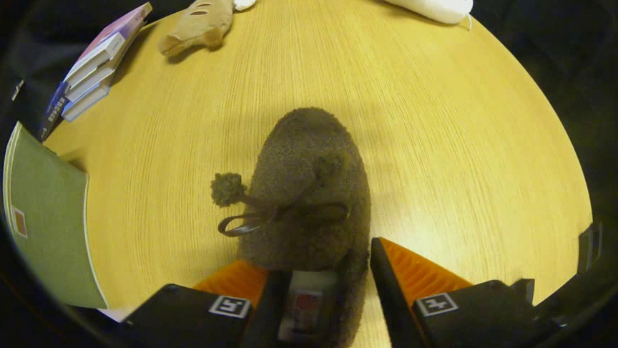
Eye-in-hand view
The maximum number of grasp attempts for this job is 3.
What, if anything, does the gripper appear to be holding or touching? The gripper appears to be at the open end of a brown slipper, with its fingers on either side of it.
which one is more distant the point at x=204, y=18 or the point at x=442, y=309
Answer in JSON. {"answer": "point at x=204, y=18"}
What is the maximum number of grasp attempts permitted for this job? 3 attempts
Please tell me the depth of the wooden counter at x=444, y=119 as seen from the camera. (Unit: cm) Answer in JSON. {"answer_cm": 20.9}
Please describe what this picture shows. A gripper with orange and black fingers is positioned at a brown slipper with a bow and pom-poms on a light wooden table, with books and other items near the edges.
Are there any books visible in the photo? Yes, there are books at the left side of the photo.
